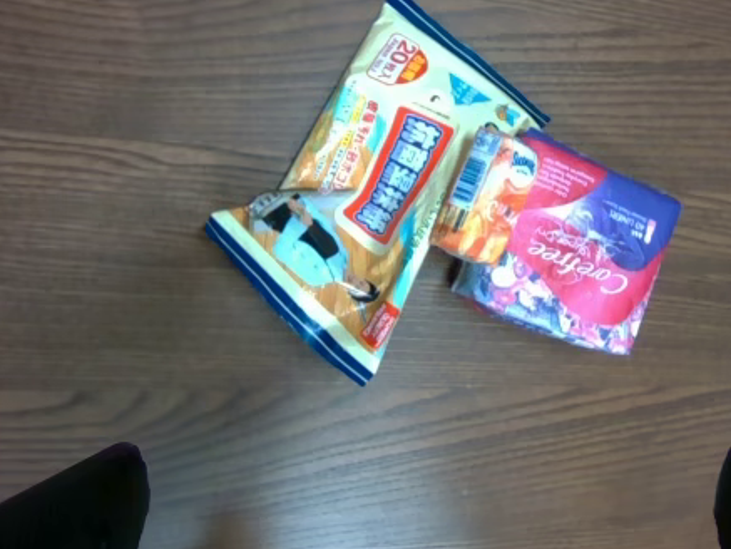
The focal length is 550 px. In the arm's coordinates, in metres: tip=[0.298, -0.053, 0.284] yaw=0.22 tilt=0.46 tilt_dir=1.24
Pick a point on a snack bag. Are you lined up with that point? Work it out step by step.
Snack bag: pixel (325, 241)
Spot straight below the gripper: (318, 312)
Error right in the image: about 0.005 m
Error up in the image: about 0.043 m
Image right, in the arm's axes = (cos(yaw), sin(yaw)) = (cos(0.22), sin(0.22)) = (0.976, 0.218)
Image up, in the arm's axes = (-sin(yaw), cos(yaw)) = (-0.218, 0.976)
Move = error right * image right + error up * image up = 0.005 * (0.976, 0.218) + 0.043 * (-0.218, 0.976) = (-0.004, 0.043) m
Goal = tip + move = (0.298, -0.053) + (-0.004, 0.043) = (0.294, -0.010) m
Distance to move = sqrt((-0.004)^2 + 0.043^2) = 0.043 m
Lined up (within 0.02 m)? 0.043 >= 0.02, so no
